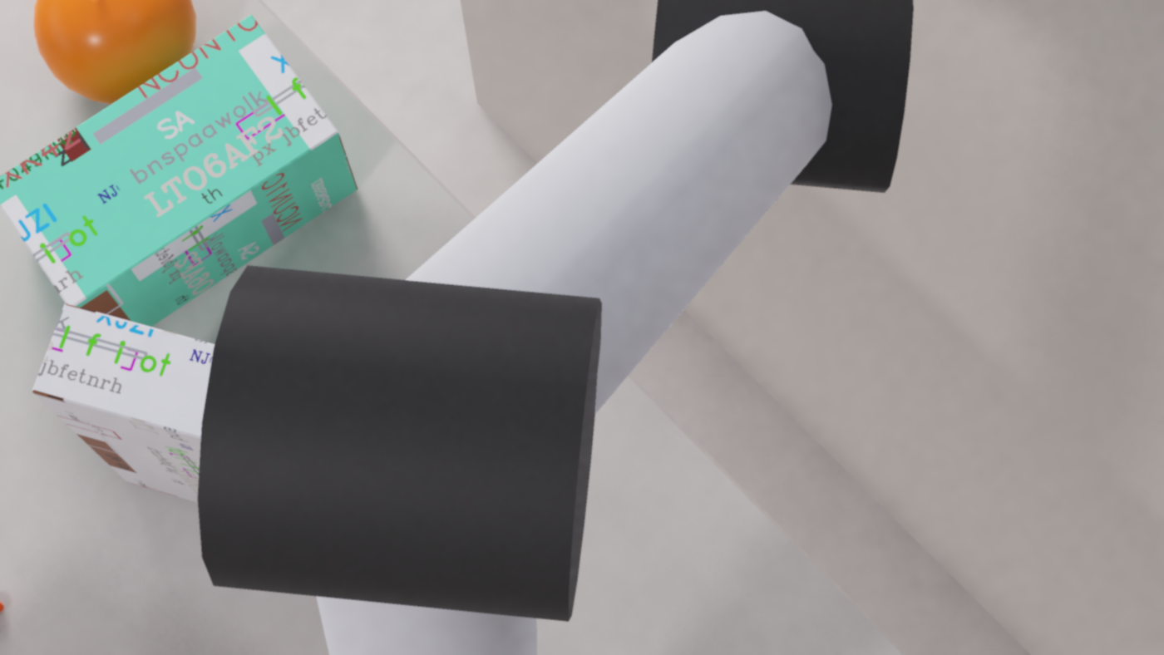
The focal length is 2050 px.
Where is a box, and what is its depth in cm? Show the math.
Location: (179, 180)
Opposite edges: (45, 271), (310, 95)
Apparent span = sqrt((310 - 45)**2 + (271 - 95)**2) = 318 px
Physical span ~ 14.1 cm
Depth = focal length * physical span / apparent span = 2050 * 14.1 / 318 = 90.9 cm
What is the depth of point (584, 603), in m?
0.93
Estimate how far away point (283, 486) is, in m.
0.44
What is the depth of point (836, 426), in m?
1.62
